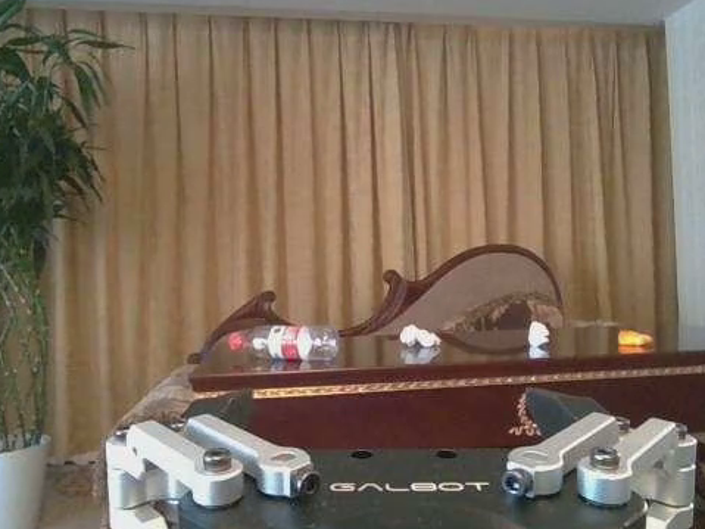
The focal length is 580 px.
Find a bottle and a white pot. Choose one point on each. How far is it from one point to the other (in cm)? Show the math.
Bottle: pixel (278, 342), depth ≈ 105.6 cm
White pot: pixel (0, 487), depth ≈ 214.8 cm
Difference across the image ≈ 138.1 cm
Depth difference = 214.8 - 105.6 = 109.2 cm
Distance = sqrt(difference across the image^2 + depth difference^2) = sqrt(138.1^2 + 109.2^2) = 176.1 cm
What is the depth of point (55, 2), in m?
2.804
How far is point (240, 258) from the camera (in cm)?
306.0
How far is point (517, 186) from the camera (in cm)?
332.5
